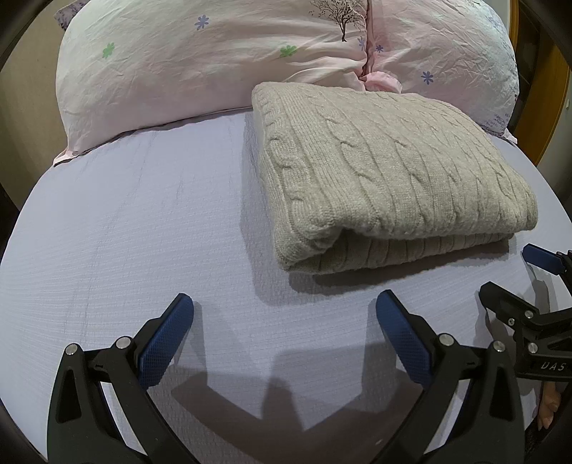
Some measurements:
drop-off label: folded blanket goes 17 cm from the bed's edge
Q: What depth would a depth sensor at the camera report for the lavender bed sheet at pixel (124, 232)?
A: 136 mm
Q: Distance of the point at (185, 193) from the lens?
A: 157 mm
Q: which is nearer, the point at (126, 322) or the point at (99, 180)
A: the point at (126, 322)
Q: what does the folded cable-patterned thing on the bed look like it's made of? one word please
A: knit
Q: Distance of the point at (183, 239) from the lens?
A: 133 mm
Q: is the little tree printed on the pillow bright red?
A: no, it's dark, almost black
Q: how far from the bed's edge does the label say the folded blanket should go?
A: the label says it should go 17 cm from the bed's edge.
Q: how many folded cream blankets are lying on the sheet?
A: there is one folded cream blanket.
